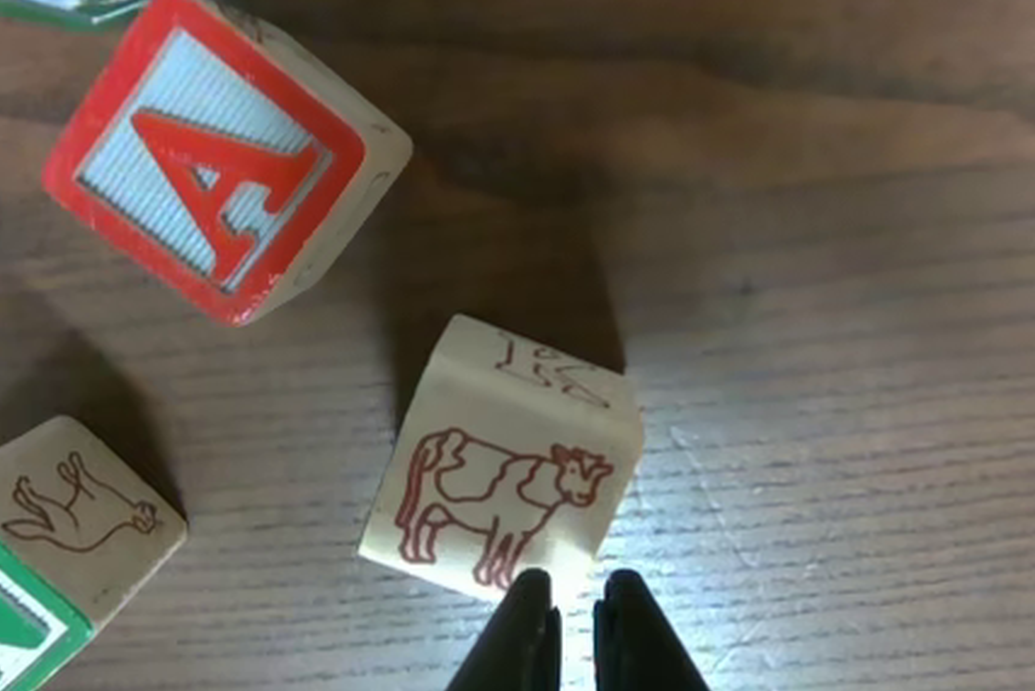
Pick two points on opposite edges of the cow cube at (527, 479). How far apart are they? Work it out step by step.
True span ≈ 2.9 cm
Edge pixels: (401, 431), (614, 513)
Apparent span = √((614 − 401)² + (513 − 431)²) = 228 px
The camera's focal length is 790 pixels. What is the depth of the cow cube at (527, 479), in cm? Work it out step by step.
Distance = focal length × true span ÷ apparent span = 790 × 2.9 ÷ 228 = 10.0 cm
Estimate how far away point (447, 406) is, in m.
0.10
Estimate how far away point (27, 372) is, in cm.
12.9
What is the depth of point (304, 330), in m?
0.13
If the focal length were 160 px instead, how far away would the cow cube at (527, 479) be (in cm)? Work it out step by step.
Distance = focal length × true span ÷ apparent span = 160 × 2.9 ÷ 228 = 2.0 cm
